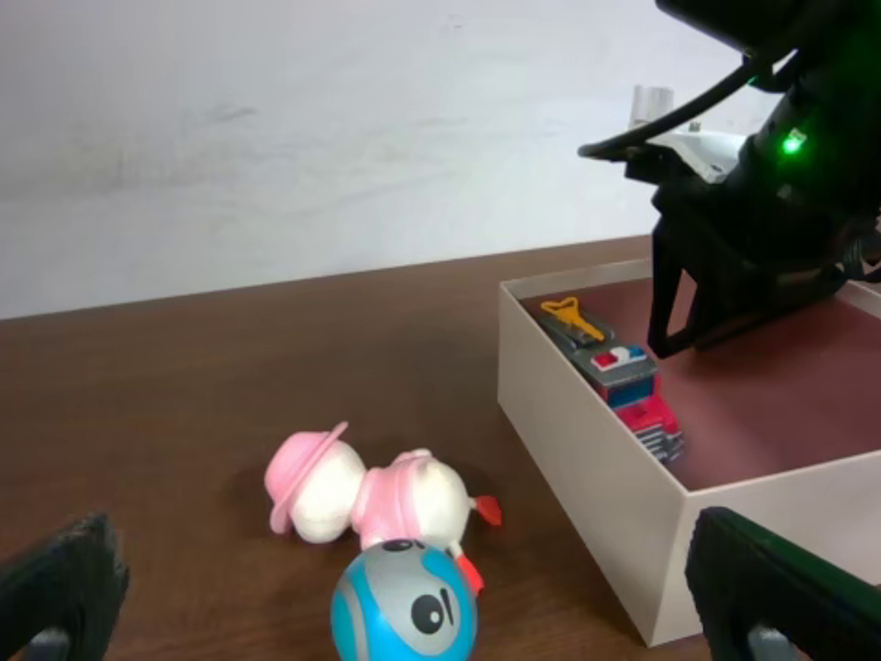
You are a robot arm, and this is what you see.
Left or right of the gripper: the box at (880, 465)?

Looks like right.

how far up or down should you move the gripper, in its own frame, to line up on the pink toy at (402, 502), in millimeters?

It's 125 mm down in the gripper's frame.

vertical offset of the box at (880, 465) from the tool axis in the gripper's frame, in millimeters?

Go 80 mm down.

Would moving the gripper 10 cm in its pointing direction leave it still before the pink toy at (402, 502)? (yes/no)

Yes.

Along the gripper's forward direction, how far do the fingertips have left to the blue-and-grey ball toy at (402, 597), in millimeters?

I'd say 83 mm.

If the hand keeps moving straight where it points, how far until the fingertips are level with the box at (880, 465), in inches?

Around 4.7 in to go.

